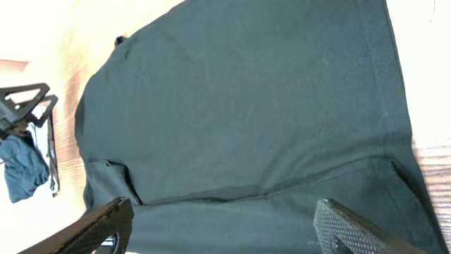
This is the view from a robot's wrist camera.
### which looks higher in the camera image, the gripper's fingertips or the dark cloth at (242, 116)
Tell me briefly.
The dark cloth at (242, 116) is higher in the camera image.

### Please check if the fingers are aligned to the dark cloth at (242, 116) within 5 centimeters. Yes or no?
yes

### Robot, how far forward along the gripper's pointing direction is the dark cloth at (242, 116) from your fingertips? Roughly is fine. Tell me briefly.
Approximately 19 centimeters.

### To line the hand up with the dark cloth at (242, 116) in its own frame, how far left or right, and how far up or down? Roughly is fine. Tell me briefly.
It's 2 centimeters right and 3 centimeters down.

